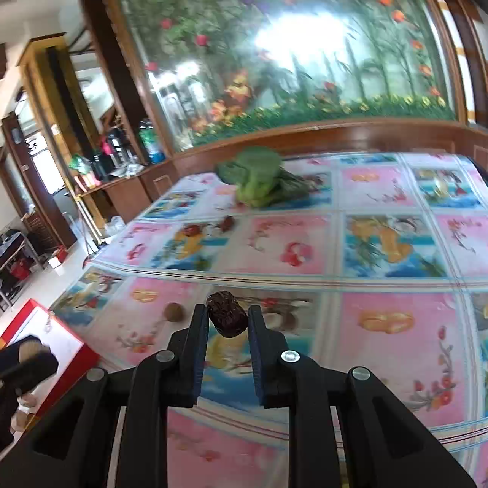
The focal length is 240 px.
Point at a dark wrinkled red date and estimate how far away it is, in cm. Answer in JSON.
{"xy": [226, 313], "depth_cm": 11.3}
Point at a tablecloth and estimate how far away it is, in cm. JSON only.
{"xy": [375, 336], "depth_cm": 15.6}
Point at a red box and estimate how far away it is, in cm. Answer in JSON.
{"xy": [72, 342], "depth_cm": 24.5}
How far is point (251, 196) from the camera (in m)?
0.379
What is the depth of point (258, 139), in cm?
110.8
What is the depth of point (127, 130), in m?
1.345
